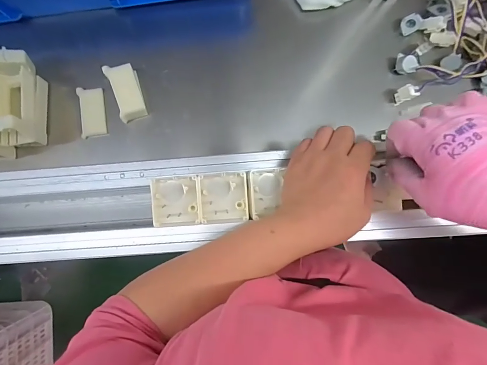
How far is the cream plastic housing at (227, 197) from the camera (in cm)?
33.5
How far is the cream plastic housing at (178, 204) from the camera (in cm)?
33.8
